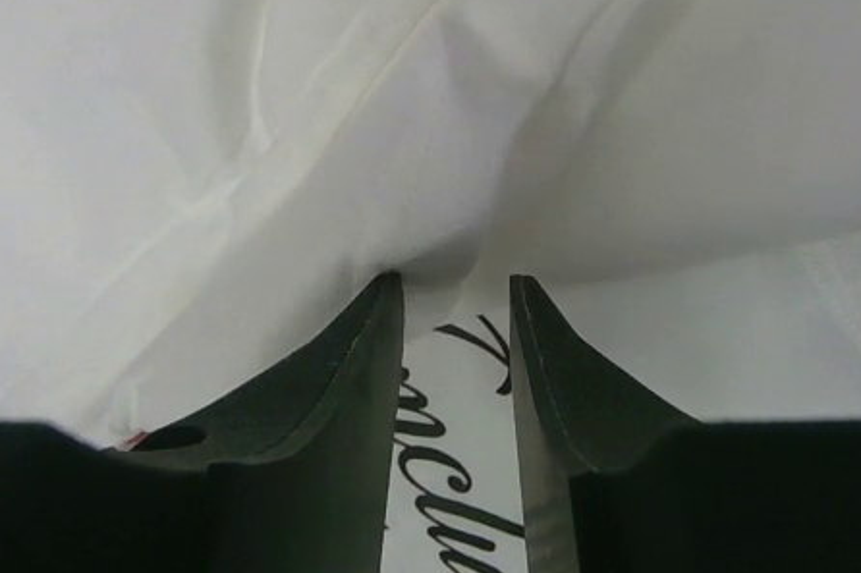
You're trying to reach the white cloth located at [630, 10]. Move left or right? right
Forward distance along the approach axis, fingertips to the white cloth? around 1.7 inches
